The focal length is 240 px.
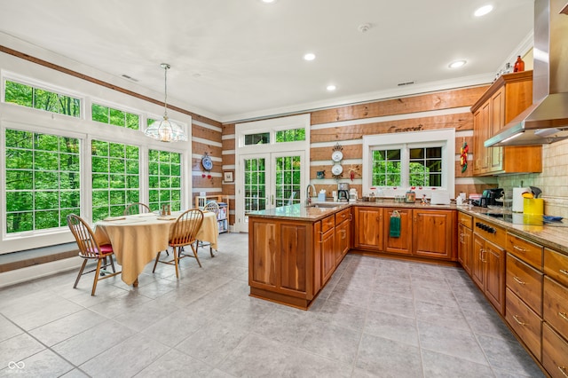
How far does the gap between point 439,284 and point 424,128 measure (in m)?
2.70

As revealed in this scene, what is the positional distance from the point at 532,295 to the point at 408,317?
0.94 m

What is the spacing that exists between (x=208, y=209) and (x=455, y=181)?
4702mm

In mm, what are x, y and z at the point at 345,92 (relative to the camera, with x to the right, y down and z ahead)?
(1208, -1887, 4664)

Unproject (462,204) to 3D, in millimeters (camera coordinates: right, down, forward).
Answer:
(2915, 253, 3881)

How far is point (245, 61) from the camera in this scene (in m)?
3.52

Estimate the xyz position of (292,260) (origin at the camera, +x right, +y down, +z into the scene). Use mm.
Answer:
(86, 732, 2439)

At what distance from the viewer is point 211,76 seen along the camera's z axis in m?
4.00

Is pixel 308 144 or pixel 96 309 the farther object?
pixel 308 144

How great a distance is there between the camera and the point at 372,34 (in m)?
2.88

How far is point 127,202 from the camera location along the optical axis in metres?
4.31

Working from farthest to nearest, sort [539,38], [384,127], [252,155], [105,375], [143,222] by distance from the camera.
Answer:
1. [252,155]
2. [384,127]
3. [143,222]
4. [539,38]
5. [105,375]

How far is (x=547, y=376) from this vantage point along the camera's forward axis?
1453 millimetres

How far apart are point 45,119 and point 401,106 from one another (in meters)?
5.66

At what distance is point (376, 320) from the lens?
2176 mm

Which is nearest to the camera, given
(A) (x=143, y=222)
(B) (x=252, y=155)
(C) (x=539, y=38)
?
(C) (x=539, y=38)

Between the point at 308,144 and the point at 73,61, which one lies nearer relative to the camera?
the point at 73,61

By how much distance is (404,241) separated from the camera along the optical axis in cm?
383

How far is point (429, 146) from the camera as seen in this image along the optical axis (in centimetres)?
432

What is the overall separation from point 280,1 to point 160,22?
1.40 meters

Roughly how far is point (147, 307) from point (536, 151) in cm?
460

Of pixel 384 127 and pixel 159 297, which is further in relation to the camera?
pixel 384 127

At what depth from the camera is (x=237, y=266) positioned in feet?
11.9
